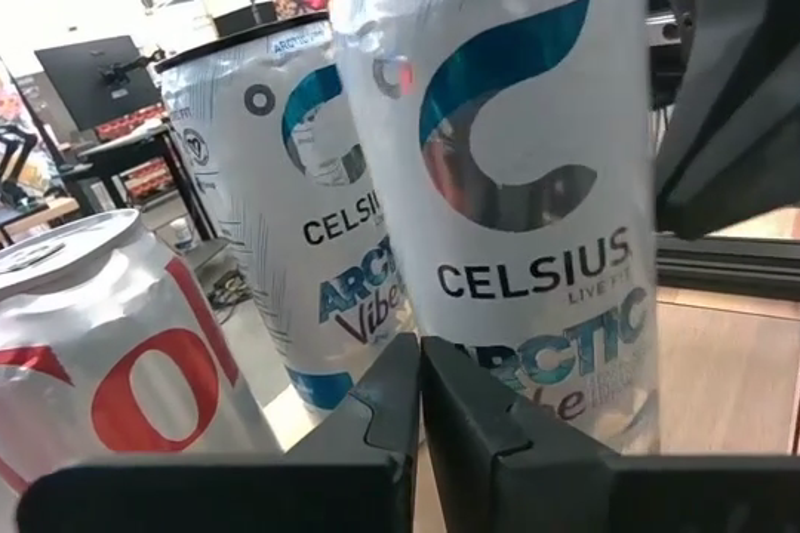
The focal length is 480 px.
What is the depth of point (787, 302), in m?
0.403
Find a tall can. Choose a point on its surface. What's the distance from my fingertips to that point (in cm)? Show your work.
Where the fingertips would meet: at (420, 354), depth ≈ 11.0 cm
Tall can: at (495, 83), depth ≈ 7.8 cm
Ahead = object depth − fingertip depth = 7.8 − 11.0 = -3.2 cm
Right of the fingertips ≈ 0.9 cm
Down from the fingertips ≈ -5.0 cm
Total distance = √(ahead² + right² + down²) = √((-3.2)² + 0.9² + (-5.0)²) = 6.0 cm
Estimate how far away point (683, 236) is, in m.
0.108
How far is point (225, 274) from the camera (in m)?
3.021
